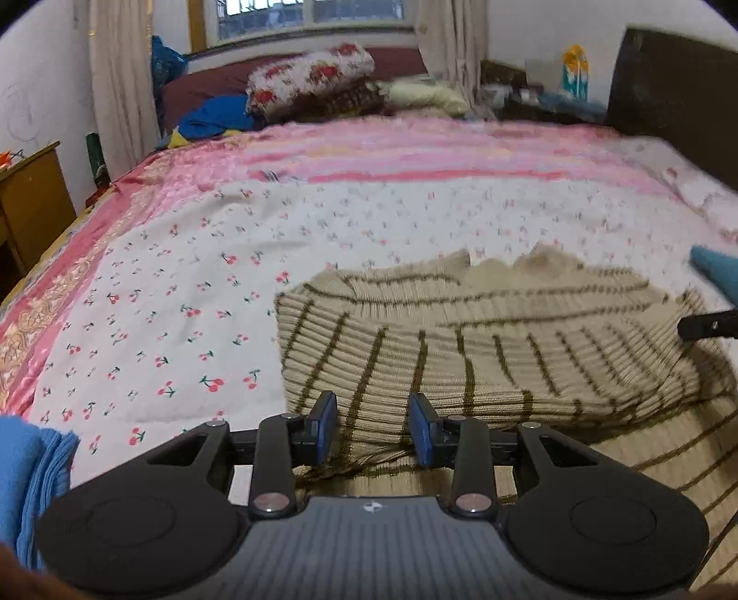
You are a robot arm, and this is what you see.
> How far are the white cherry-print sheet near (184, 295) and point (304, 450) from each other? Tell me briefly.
Taking depth into account, the white cherry-print sheet near (184, 295) and point (304, 450) are 25.4 cm apart.
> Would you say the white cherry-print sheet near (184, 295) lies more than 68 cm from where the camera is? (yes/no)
no
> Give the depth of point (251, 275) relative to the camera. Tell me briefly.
From the lens, point (251, 275) is about 32.4 cm away.
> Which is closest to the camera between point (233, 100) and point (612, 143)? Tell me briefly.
Weighing point (233, 100) against point (612, 143) for camera distance, the nearer is point (612, 143).
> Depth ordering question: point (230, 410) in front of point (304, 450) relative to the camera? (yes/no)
no
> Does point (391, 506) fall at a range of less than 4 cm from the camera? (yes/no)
no
